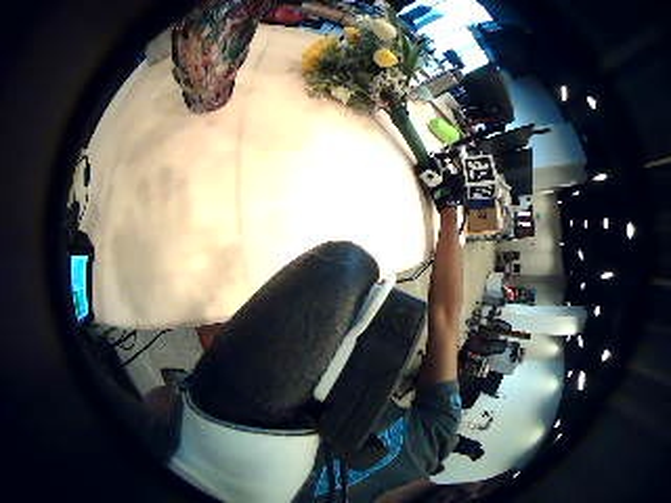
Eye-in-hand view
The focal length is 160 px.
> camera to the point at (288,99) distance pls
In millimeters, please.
The point at (288,99) sits about 214 mm away.
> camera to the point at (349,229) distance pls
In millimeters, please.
The point at (349,229) sits about 247 mm away.
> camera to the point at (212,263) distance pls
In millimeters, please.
The point at (212,263) sits about 139 mm away.
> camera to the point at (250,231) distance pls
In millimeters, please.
The point at (250,231) sits about 170 mm away.
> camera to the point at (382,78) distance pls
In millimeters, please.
The point at (382,78) sits about 226 mm away.
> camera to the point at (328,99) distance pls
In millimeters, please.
The point at (328,99) sits about 260 mm away.
